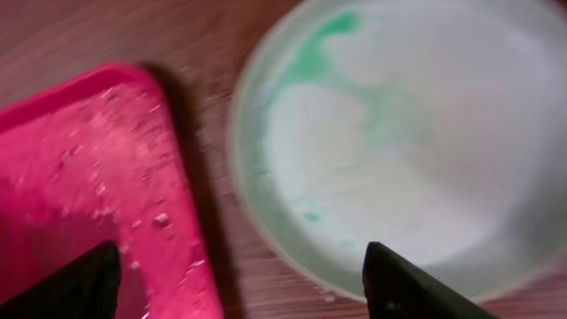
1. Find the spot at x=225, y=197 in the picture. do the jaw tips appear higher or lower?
lower
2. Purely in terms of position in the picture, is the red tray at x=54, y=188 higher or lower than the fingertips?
higher
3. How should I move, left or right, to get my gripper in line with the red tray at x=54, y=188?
left
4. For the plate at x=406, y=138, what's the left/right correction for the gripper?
right by 9.9 cm
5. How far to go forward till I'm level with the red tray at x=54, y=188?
approximately 17.8 cm
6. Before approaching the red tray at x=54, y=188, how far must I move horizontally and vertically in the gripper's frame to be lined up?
left by 17.3 cm, then down by 9.6 cm
